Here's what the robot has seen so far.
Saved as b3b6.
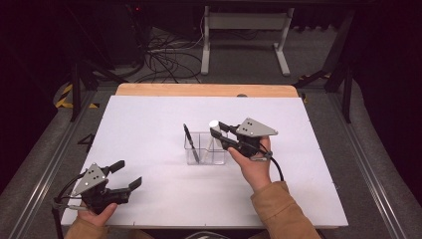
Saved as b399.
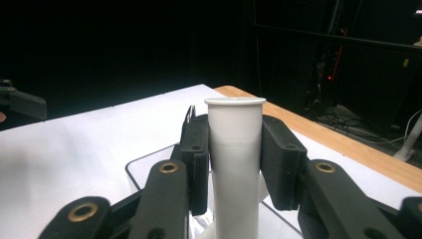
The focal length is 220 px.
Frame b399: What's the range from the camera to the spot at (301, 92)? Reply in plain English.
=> I'd say 1.51 m.
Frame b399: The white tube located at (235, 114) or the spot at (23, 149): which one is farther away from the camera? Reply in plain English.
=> The spot at (23, 149) is the more distant one.
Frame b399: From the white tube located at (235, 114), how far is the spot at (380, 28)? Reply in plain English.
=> Looks like 1.88 m.
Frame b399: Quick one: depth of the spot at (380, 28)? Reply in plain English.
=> Roughly 1.45 m from the viewpoint.
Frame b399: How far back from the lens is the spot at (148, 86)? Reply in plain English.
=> About 1.01 m.
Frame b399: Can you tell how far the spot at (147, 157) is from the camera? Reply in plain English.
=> Roughly 0.18 m from the viewpoint.
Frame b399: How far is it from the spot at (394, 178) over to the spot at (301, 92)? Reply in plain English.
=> About 1.27 m.
